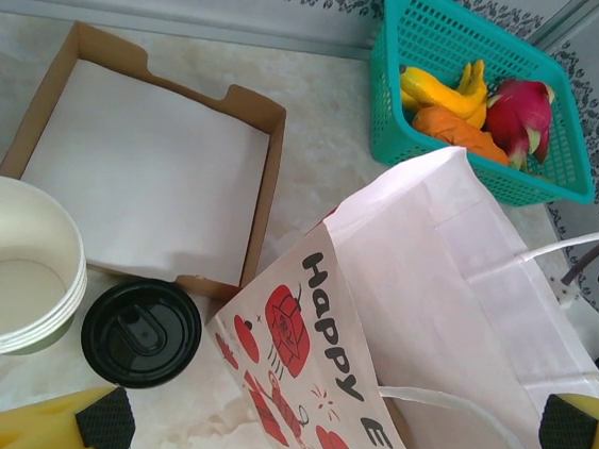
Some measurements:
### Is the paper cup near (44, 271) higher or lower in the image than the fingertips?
Higher

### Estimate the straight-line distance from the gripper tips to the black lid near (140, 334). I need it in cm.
30.5 cm

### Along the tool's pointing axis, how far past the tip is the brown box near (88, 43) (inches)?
14.5 in

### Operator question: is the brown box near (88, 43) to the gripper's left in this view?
Yep

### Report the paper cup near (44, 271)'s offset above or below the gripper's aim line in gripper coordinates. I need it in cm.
7.0 cm down

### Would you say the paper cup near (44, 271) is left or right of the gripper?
Left

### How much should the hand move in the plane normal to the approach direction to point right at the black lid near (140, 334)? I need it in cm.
16.4 cm left, 13.9 cm down

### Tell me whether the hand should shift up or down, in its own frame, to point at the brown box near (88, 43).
Up

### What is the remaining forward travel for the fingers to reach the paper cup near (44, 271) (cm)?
19.9 cm

